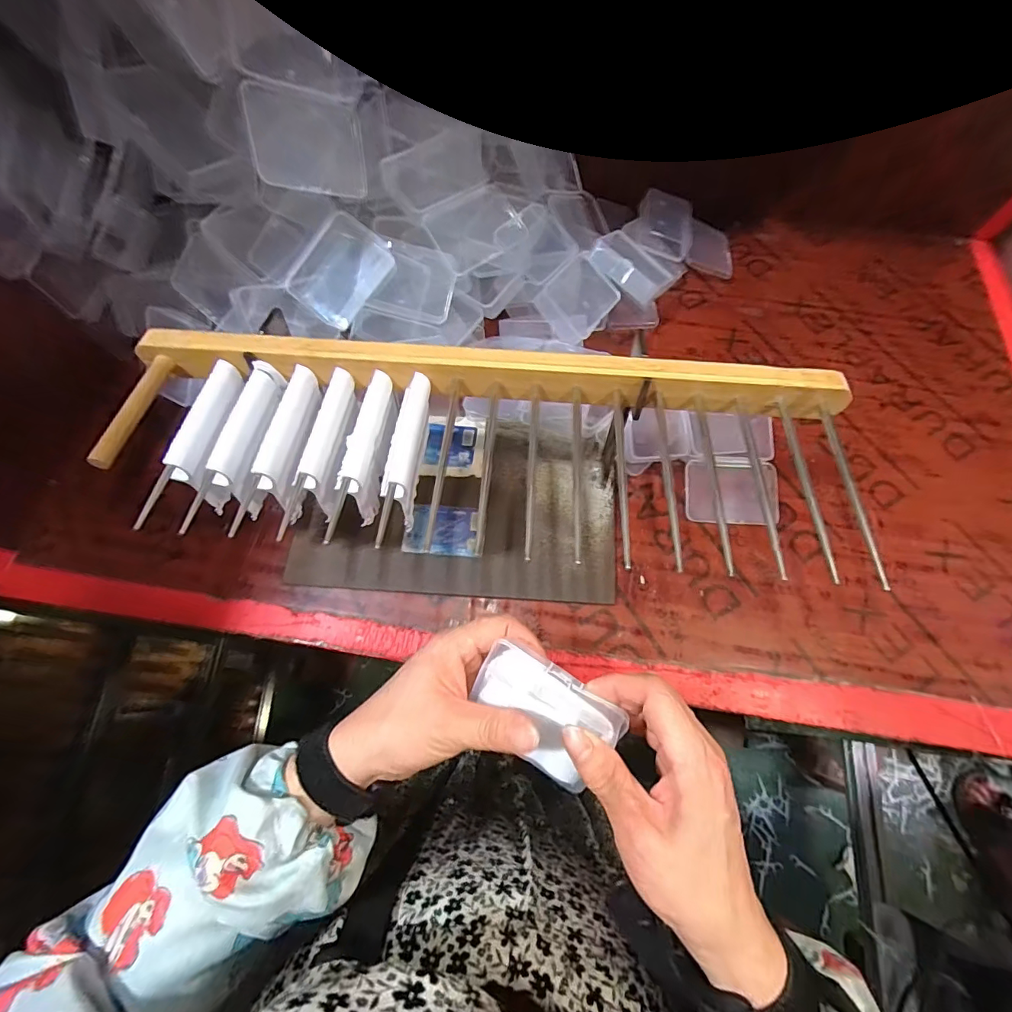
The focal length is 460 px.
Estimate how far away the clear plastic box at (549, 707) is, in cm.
25.9
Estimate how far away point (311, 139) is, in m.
0.342
